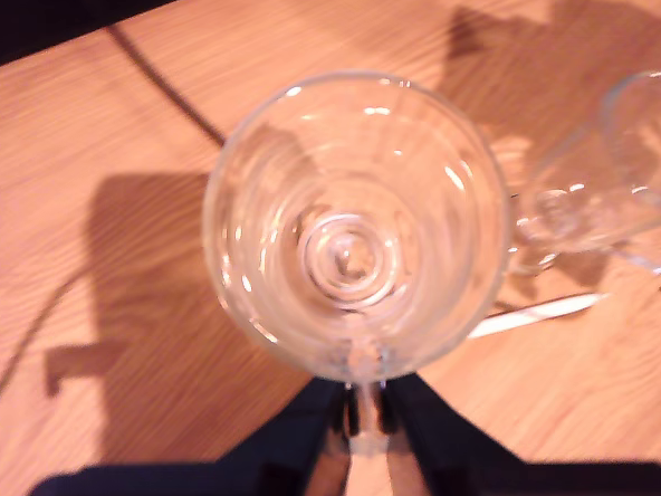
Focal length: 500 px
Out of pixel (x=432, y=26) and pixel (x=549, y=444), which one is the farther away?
pixel (x=432, y=26)
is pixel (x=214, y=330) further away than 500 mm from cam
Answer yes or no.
No
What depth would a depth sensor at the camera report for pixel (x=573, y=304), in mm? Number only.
291
